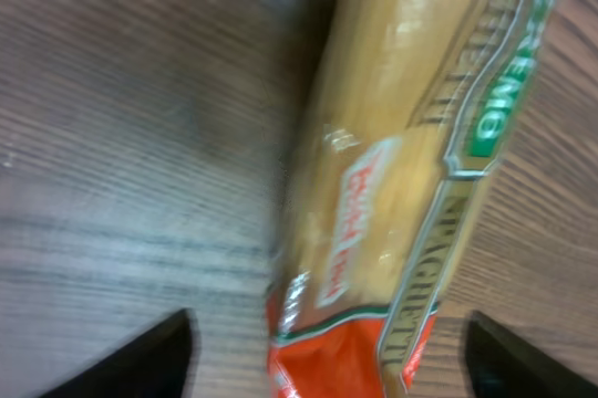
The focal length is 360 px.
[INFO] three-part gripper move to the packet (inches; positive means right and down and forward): (+0.9, -2.5, +0.6)
